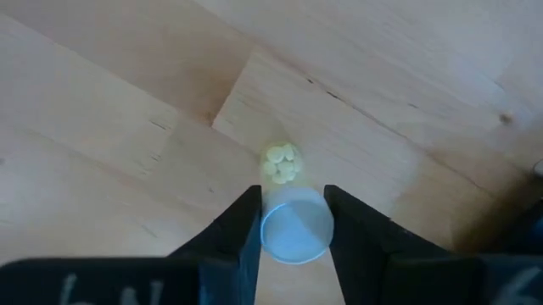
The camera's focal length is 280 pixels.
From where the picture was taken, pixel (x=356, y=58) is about 0.125 meters away.
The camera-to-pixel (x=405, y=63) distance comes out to 0.126 meters.
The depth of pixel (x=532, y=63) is 0.126 meters.
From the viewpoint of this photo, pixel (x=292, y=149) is 0.136 meters away.
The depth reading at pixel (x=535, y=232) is 0.145 meters.
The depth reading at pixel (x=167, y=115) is 0.134 meters.
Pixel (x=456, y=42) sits 0.123 meters from the camera.
